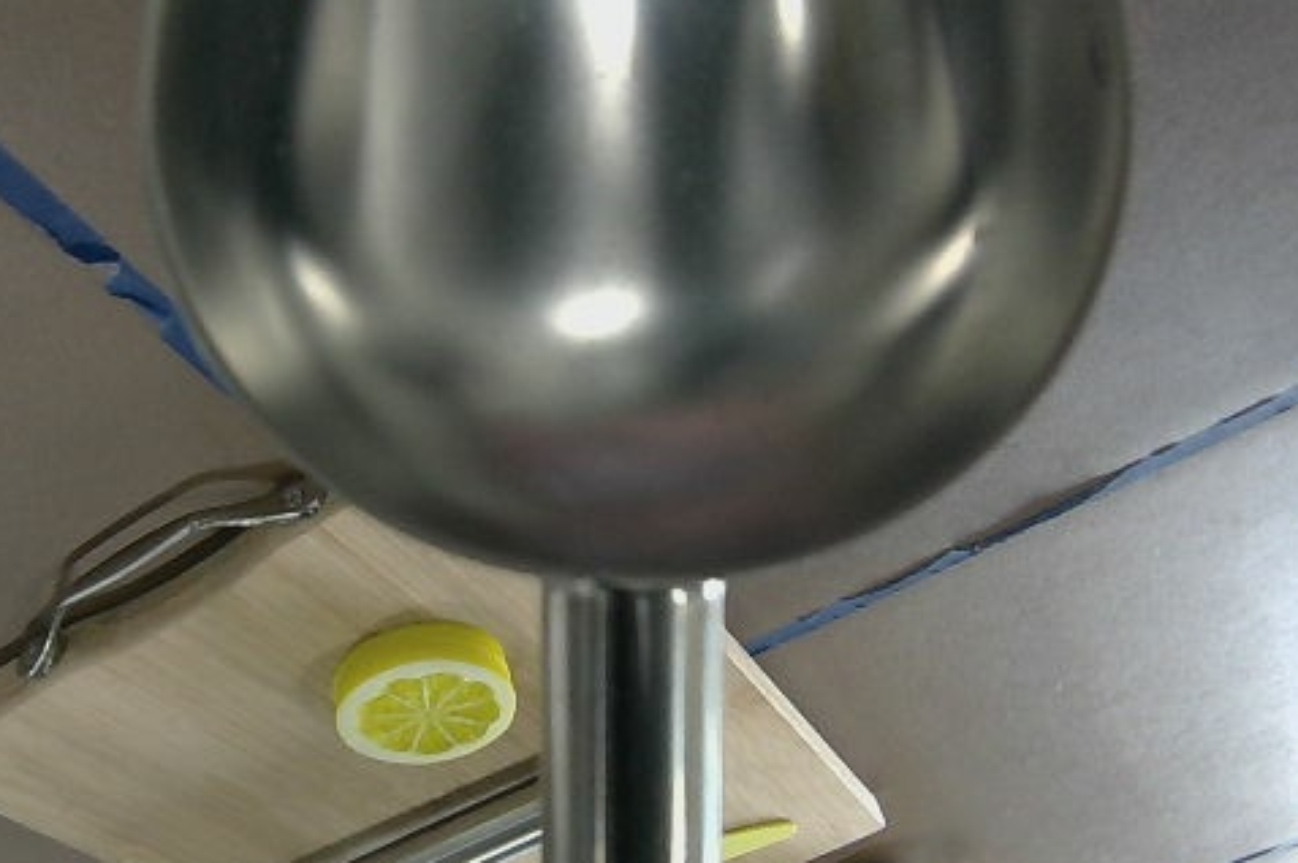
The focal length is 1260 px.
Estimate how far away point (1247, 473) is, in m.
0.441
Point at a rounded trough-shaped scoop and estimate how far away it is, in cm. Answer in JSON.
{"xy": [636, 229], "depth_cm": 8.3}
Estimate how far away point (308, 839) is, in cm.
48.7
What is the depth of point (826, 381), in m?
0.089
